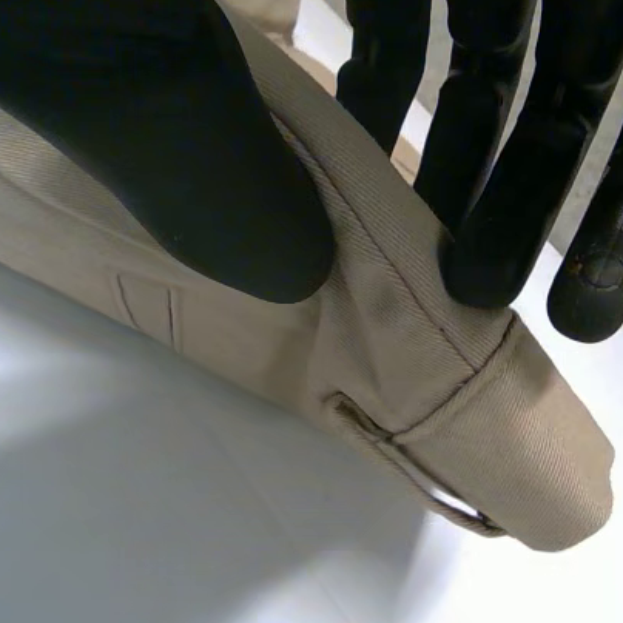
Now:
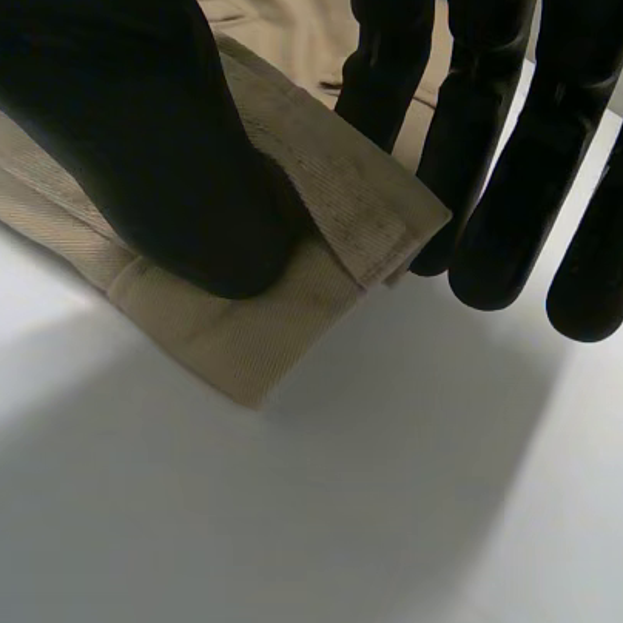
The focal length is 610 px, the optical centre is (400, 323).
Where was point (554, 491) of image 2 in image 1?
out of view
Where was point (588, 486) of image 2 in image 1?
out of view
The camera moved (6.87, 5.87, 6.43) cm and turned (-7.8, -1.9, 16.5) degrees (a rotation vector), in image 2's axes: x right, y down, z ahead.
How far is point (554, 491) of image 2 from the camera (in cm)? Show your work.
Same point in image 1: out of view, so can't triangulate
Depth by eye ≈ 26.0 cm
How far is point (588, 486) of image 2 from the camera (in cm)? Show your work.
Same point in image 1: out of view, so can't triangulate
Depth by eye ≈ 26.8 cm
